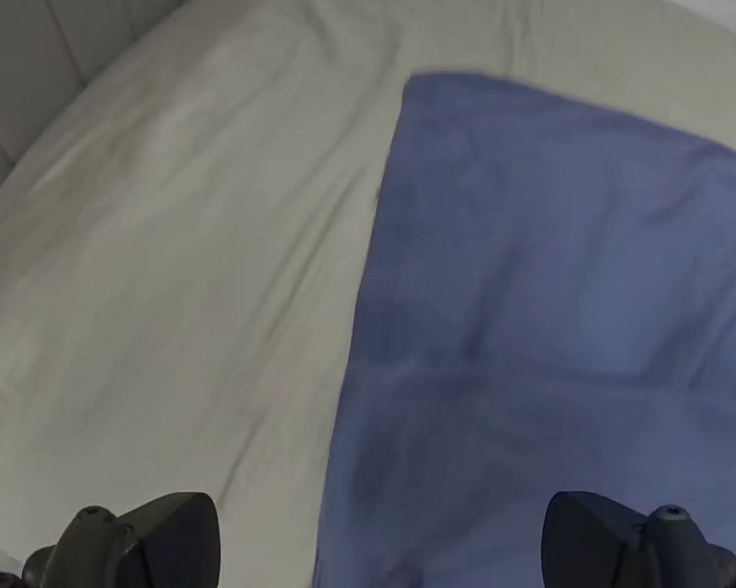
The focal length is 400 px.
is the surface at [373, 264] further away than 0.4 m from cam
No
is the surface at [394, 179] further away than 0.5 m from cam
No
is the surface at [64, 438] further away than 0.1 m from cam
Yes
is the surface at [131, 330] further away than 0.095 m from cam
Yes
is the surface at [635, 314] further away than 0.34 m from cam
No
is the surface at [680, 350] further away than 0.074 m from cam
Yes
